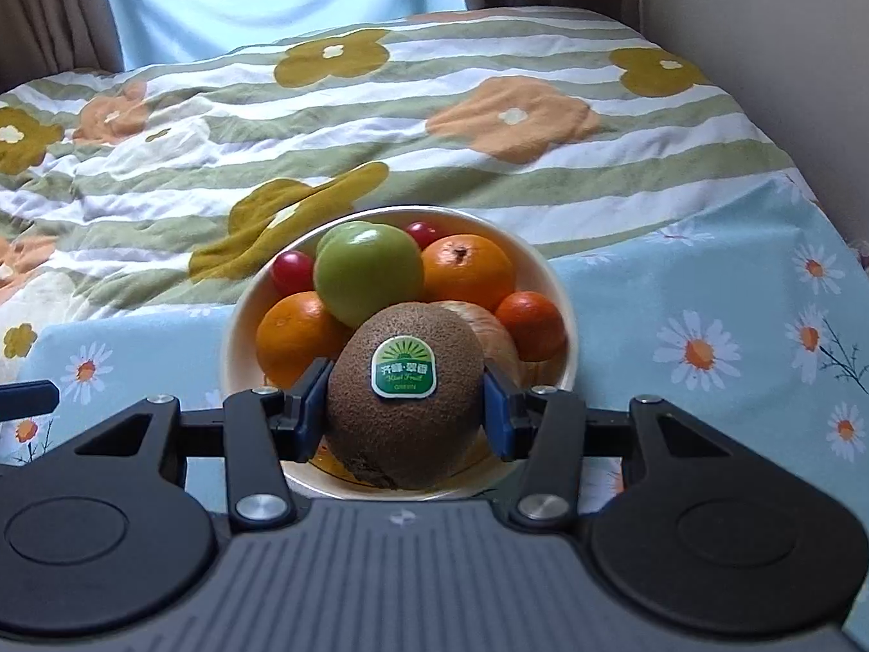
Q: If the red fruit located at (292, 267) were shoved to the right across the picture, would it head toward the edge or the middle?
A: the middle
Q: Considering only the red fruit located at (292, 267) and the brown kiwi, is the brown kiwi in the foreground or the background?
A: the foreground
